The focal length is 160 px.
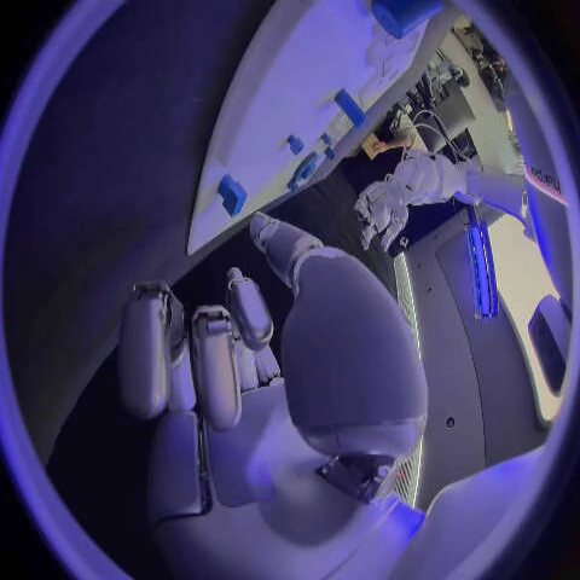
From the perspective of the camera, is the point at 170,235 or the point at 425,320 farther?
the point at 425,320

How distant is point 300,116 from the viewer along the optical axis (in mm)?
114

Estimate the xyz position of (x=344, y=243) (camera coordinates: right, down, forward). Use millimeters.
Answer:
(504, -320, 1295)

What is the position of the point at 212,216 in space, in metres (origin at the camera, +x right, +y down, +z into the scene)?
(-0.079, -0.064, 0.160)

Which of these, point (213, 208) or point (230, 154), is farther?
point (213, 208)

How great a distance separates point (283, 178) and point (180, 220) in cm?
19.2

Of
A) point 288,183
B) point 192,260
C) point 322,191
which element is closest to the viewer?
point 192,260

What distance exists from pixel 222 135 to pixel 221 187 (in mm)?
49

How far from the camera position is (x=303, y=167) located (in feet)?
0.861

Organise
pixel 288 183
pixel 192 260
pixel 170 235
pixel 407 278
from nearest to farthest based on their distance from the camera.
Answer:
pixel 170 235 → pixel 192 260 → pixel 288 183 → pixel 407 278

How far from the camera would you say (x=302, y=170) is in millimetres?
271

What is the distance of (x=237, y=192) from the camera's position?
126 millimetres

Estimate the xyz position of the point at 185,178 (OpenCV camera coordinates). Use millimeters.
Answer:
(-71, -65, 94)

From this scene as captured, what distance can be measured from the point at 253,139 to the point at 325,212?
1.294m

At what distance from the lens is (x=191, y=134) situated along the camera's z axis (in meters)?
0.071

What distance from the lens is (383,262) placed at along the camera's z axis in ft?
6.345

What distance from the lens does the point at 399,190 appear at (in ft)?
1.025

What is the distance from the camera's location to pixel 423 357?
3.853ft

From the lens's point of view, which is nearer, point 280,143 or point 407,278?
point 280,143

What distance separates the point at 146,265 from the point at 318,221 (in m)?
1.135

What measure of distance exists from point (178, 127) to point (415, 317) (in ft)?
7.113

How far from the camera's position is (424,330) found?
1326mm

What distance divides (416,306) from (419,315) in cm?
15.7
